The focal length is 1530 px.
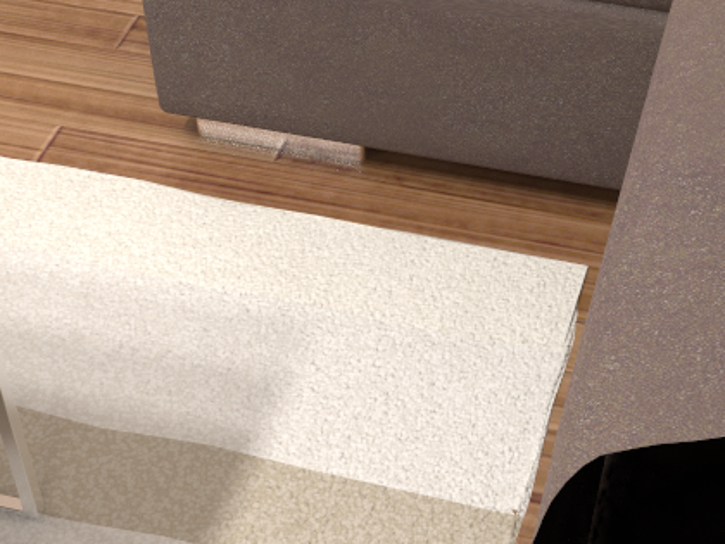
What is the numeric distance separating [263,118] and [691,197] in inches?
37.0

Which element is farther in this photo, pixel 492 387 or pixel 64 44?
pixel 64 44

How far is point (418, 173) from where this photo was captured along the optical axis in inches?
74.9

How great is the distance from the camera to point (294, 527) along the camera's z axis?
4.93 ft

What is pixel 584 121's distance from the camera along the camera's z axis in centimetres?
173

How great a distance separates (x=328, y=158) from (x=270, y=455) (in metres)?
0.49

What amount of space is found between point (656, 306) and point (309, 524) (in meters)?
0.65

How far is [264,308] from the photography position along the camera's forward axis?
173 cm

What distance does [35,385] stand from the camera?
165cm

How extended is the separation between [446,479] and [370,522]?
9 centimetres

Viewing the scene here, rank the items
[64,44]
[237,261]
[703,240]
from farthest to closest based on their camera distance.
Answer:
1. [64,44]
2. [237,261]
3. [703,240]

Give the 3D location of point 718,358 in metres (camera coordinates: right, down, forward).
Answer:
(0.21, 0.05, 0.90)

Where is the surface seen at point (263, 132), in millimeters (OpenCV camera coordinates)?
(-123, -174, 1932)

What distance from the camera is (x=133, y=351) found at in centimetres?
168

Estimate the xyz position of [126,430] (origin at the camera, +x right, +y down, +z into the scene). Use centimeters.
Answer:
(-24, 17, 160)

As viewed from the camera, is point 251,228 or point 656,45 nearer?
point 656,45

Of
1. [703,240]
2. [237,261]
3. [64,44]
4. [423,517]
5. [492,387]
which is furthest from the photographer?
[64,44]

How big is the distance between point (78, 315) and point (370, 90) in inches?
16.6

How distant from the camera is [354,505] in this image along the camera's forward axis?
1521mm

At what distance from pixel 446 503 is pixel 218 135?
652 mm

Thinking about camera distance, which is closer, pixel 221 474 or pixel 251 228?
pixel 221 474

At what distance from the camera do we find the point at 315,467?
156 cm

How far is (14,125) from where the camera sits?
1996mm
